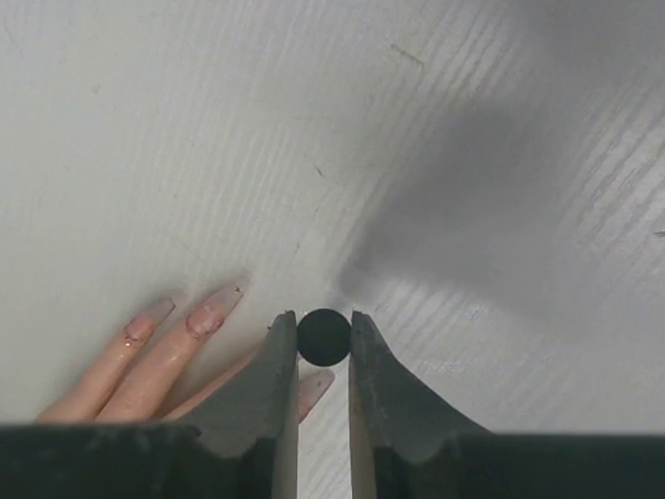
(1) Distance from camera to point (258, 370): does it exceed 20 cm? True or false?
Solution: False
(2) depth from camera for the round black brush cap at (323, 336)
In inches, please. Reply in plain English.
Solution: The camera is separated from the round black brush cap at (323, 336) by 5.5 in.
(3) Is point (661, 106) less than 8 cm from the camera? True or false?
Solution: False
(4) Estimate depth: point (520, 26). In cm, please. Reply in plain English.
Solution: The z-distance from the camera to point (520, 26) is 14.3 cm.
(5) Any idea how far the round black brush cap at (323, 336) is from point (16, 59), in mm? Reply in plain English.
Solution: In the real scene, the round black brush cap at (323, 336) and point (16, 59) are separated by 154 mm, point to point.
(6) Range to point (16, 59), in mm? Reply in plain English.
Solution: From where the picture was taken, point (16, 59) is about 197 mm away.
